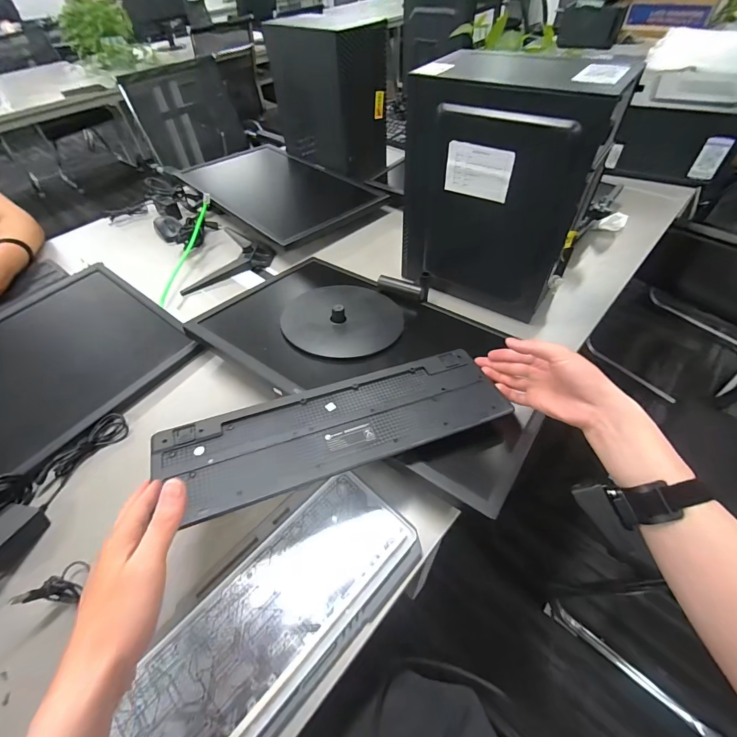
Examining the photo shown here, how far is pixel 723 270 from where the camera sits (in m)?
1.188

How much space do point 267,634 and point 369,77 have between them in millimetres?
1134

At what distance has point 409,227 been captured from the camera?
693mm

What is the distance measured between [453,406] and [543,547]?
900mm

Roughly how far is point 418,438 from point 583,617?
1.001m

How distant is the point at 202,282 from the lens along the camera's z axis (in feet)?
2.655

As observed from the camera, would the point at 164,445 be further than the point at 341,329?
No

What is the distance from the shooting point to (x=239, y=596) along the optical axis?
1.309 ft

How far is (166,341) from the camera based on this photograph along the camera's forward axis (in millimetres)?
689

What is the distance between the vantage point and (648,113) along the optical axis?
1035 millimetres

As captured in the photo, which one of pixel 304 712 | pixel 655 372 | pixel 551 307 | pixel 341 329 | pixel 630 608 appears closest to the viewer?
pixel 304 712

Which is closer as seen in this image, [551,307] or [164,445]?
[164,445]

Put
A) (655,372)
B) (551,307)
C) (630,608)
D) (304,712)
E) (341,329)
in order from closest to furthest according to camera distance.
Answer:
(304,712) → (341,329) → (551,307) → (630,608) → (655,372)

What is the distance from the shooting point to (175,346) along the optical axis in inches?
27.08

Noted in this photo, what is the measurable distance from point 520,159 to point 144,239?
1015 mm

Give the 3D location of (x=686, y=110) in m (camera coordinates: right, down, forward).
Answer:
(0.830, -0.675, 0.965)

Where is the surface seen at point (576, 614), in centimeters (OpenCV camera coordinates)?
(57.6, 68.2, 102.9)

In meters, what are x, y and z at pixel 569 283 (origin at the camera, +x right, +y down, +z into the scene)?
(0.413, -0.175, 0.758)

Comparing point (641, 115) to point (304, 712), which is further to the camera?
point (641, 115)

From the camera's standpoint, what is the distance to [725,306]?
126.9 cm

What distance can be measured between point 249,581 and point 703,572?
43.8 cm

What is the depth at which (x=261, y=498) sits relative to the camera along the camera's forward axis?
0.374 m

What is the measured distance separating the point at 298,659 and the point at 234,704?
0.215 feet
